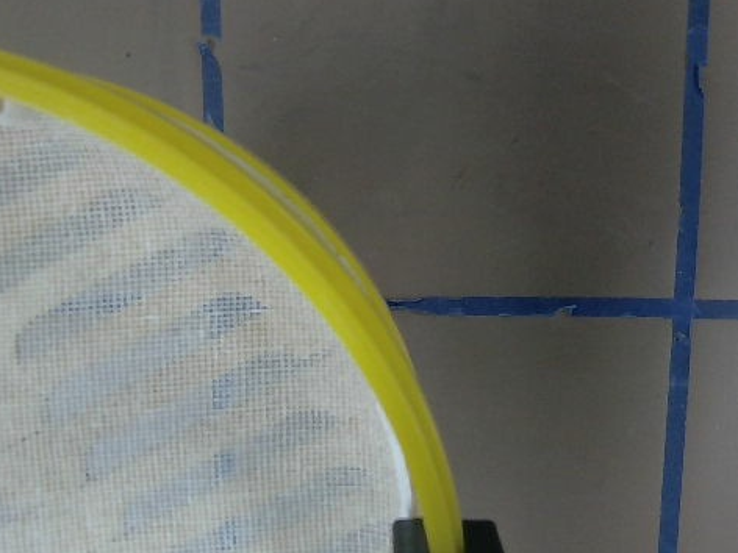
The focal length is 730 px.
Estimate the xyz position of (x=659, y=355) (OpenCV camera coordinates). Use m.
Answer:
(0.149, 0.040, 0.367)

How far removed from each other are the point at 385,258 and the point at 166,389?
0.702 feet

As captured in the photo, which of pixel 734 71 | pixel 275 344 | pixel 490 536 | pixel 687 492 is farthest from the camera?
pixel 687 492

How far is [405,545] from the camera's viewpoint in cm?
14.3

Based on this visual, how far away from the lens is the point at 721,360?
1.197ft

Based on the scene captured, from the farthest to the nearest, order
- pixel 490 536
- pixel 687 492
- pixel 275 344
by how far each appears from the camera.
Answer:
pixel 687 492, pixel 275 344, pixel 490 536

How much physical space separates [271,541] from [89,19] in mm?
300

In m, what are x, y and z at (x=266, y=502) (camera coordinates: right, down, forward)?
(-0.025, 0.054, 0.174)

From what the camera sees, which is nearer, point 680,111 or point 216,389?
point 216,389

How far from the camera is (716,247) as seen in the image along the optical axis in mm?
359

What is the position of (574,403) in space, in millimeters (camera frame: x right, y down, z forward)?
(107, 66, 373)

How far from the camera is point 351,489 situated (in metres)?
0.17

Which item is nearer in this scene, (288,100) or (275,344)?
(275,344)

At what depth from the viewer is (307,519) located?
17.4 centimetres

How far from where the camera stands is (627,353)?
36.9 centimetres

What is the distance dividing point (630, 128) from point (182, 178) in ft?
0.91

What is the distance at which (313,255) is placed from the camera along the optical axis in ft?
0.45

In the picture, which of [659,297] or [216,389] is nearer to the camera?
[216,389]

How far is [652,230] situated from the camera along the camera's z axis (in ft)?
1.19

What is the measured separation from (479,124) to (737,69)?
12.6cm

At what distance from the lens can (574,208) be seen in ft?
1.19

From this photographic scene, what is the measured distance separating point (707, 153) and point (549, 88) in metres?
0.08
